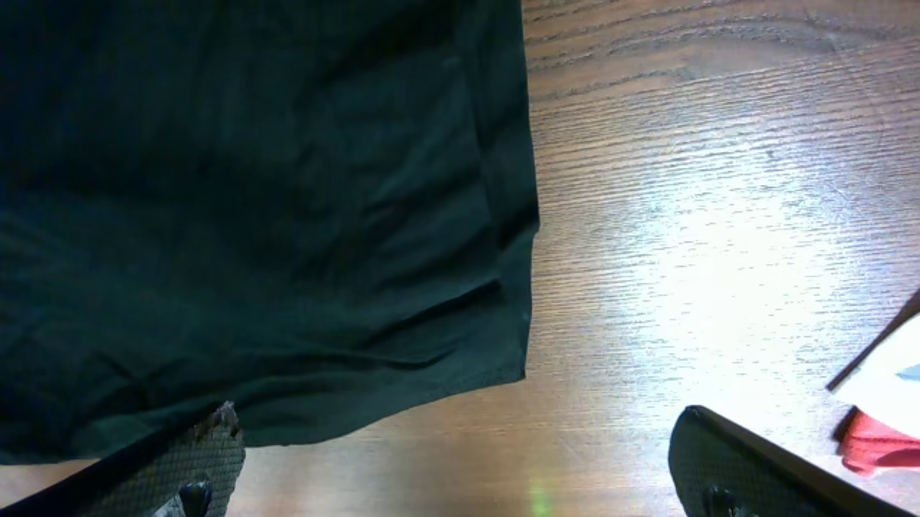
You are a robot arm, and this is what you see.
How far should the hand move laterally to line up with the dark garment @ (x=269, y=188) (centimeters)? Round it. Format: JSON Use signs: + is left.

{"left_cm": 8}

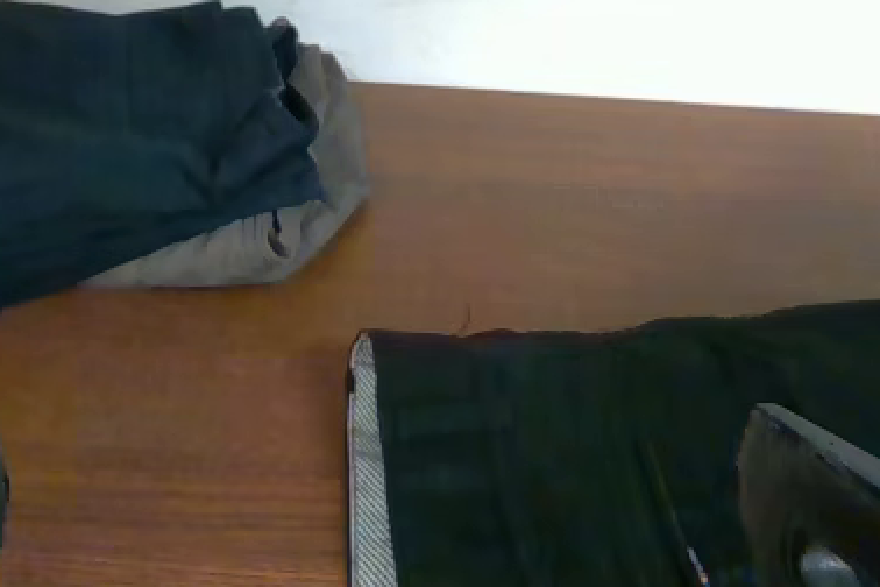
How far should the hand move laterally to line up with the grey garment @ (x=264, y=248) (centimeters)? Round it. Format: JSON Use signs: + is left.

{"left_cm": 5}

